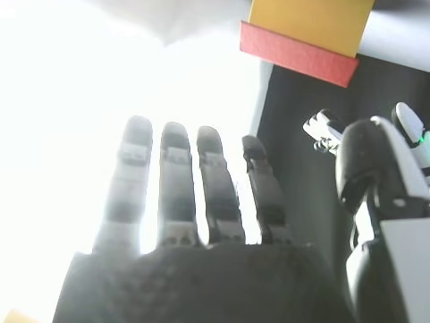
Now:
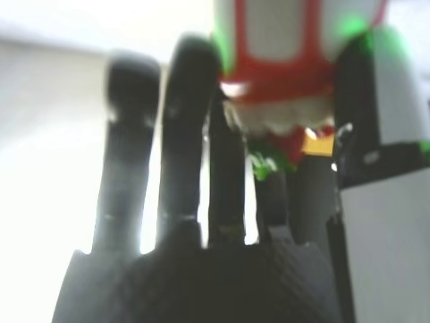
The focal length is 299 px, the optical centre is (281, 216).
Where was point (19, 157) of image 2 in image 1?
[6, 9]
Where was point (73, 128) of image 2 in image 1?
out of view
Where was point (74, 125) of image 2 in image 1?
out of view
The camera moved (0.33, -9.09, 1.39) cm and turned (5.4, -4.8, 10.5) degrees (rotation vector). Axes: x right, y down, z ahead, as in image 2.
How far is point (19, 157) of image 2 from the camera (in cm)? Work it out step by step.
Match in image 1: (6, 9)
Lens distortion: too large to triangulate
Depth by eye ~ 44.9 cm
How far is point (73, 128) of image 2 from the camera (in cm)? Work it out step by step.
Match in image 1: out of view, so can't triangulate
Depth by eye ~ 49.6 cm
